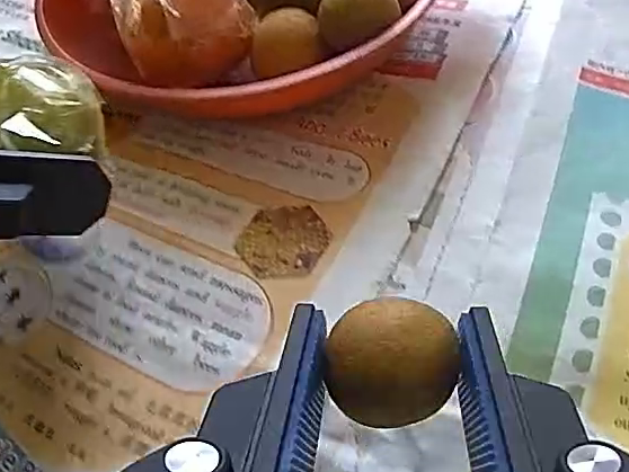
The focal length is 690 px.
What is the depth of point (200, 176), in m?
0.196
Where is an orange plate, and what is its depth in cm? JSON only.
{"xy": [81, 34], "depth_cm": 23.3}
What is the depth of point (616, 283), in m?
0.161
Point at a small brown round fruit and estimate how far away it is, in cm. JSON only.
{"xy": [388, 354], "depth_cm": 11.2}
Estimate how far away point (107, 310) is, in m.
0.166
